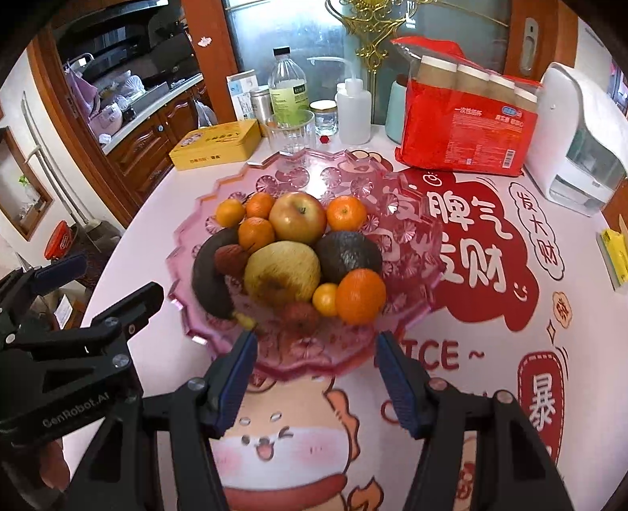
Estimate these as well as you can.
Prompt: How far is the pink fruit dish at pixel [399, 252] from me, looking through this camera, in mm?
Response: 242 millimetres

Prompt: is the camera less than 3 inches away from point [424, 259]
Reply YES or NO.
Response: NO

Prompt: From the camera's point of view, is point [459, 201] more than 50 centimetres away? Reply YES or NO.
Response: NO

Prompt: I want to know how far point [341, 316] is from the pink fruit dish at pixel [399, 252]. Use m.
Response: 0.097 metres

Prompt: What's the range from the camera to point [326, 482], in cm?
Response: 14.9 centimetres

